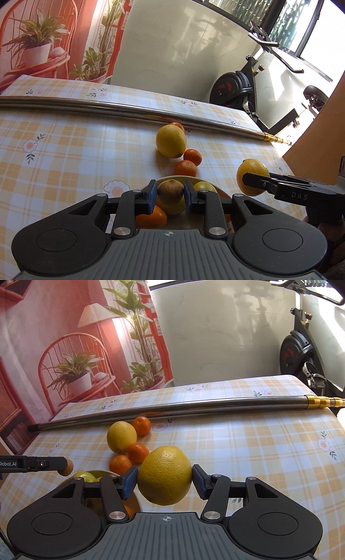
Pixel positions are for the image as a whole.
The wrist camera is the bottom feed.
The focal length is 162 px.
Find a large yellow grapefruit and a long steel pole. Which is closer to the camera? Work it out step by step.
Large yellow grapefruit: pixel (165, 475), depth ~ 11.8 cm
Long steel pole: pixel (172, 409), depth ~ 33.1 cm
Compare the depths: 11.8 < 33.1
Closer: large yellow grapefruit
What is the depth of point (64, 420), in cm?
44.0
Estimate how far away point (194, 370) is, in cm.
132.9
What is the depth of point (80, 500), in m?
0.063
